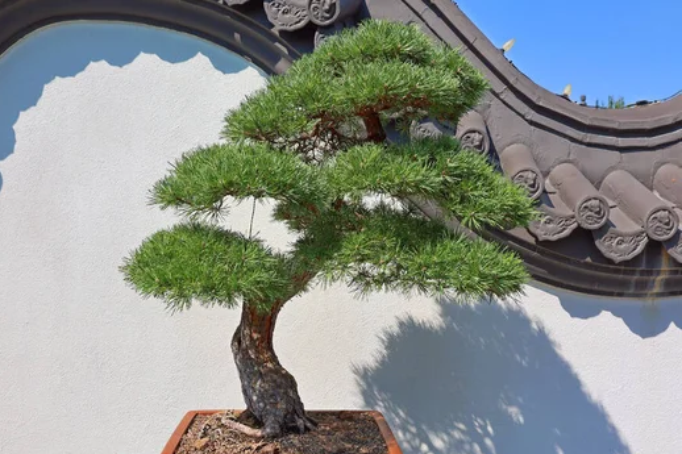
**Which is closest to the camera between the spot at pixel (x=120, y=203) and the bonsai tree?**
the bonsai tree

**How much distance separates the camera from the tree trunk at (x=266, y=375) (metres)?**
2.27 metres

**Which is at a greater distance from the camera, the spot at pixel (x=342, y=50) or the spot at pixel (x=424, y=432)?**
the spot at pixel (x=424, y=432)

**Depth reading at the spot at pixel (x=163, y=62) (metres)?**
2.81 metres

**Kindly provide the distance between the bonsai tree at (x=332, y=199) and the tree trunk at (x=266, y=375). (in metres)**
0.52 metres

